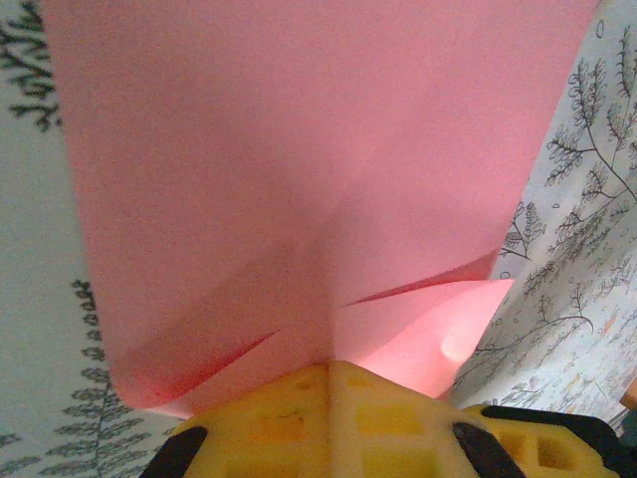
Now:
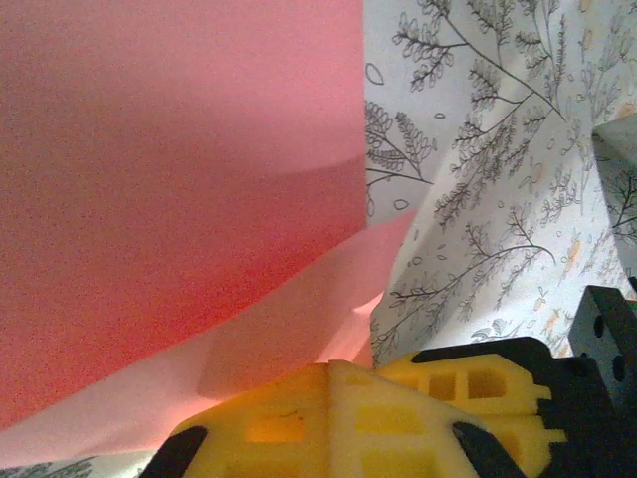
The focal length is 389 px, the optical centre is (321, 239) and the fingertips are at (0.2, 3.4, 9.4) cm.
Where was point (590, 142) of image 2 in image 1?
out of view
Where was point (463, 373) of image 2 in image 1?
[533, 438]
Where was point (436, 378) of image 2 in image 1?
[506, 437]
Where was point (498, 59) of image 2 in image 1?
[612, 162]
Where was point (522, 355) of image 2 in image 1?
[591, 434]
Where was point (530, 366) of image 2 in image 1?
[599, 448]
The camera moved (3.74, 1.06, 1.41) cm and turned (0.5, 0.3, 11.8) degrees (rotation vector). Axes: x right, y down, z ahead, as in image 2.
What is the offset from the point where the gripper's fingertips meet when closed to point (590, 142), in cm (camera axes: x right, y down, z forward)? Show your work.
Match in image 1: out of view, so can't triangulate
Depth ≈ 19.2 cm
Right of the camera ≈ 13.5 cm
Down from the camera ≈ -4.8 cm
From the fingertips = (right, down, depth) - fingertips = (13.5, -4.8, 19.2) - (0.2, 3.4, 9.4) = (13.3, -8.2, 9.8) cm
Between the fingers? no
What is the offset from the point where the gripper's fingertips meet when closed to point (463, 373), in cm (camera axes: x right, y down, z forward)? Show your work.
Match in image 1: (533, 438)
Lens distortion: small
With the camera's turn undone = (533, 438) rotated by (-0.5, -0.3, -11.8) degrees = (568, 394)
Shift in x = 568 - 463 = 105 px
Pixels from centre = 568 - 321 = 247 px
Depth = (focal length × move right - pixels from centre × move ahead) / shift = (389 × 3.74 - 247 × 1.41) / 105 = (1454.86 - 348.27) / 105 = 1106.59 / 105 = 10.5 cm
Right of the camera = (x - centre x) × depth / focal length = (463 - 321) × 10.5 / 389 = 3.8 cm
Down from the camera = (y - centre y) × depth / focal length = (373 - 239) × 10.5 / 389 = 3.6 cm
From the fingertips = (right, down, depth) - fingertips = (3.8, 3.6, 10.5) - (0.2, 3.4, 9.4) = (3.6, 0.2, 1.1) cm
Between the fingers? maybe
